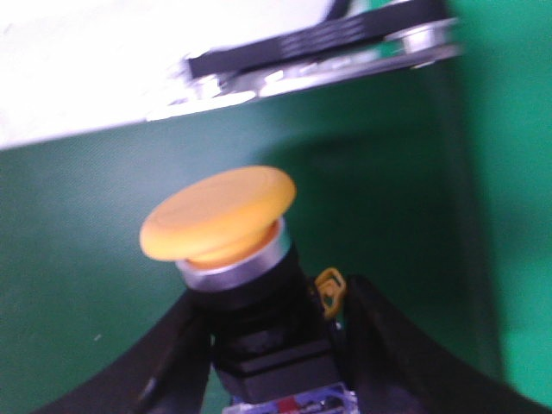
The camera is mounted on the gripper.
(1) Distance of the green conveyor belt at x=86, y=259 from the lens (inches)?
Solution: 7.3 inches
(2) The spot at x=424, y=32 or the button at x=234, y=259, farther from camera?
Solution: the spot at x=424, y=32
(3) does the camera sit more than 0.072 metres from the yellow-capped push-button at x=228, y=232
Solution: yes
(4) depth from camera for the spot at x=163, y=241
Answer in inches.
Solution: 3.8 inches
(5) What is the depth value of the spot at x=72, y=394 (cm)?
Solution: 6.7 centimetres
